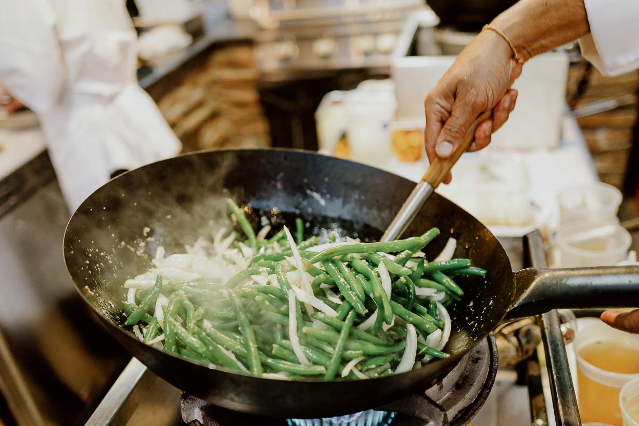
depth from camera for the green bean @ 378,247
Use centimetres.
58.4
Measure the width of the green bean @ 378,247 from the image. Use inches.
0.3
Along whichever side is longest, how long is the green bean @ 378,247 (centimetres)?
10.7
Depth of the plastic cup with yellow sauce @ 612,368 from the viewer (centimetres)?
67.3
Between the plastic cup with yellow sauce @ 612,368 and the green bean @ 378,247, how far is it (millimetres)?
274
